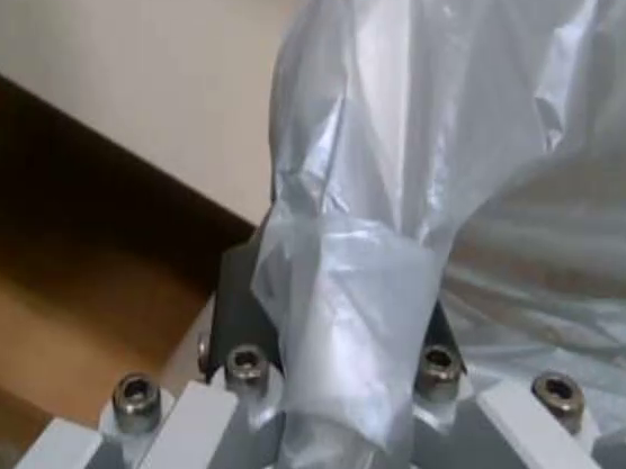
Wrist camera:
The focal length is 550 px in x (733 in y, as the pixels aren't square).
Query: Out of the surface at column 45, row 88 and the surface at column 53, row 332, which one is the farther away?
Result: surface at column 53, row 332
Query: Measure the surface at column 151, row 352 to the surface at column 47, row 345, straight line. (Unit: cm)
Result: 9.8
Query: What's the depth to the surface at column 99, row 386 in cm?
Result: 48.8
